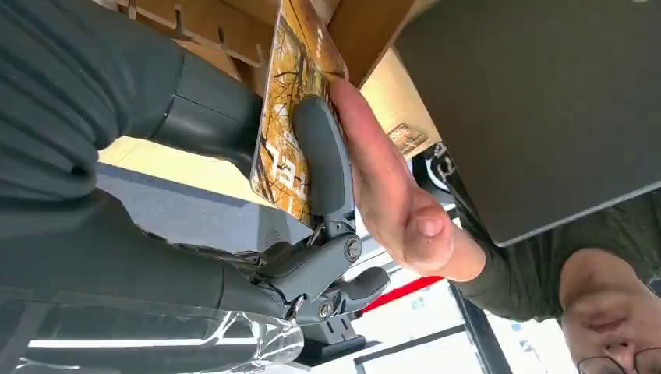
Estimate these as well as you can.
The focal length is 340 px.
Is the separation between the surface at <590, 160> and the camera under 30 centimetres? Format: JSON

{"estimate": true}

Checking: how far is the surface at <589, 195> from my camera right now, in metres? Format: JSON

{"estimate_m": 0.20}

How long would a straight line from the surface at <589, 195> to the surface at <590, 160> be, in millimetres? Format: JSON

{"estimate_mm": 22}

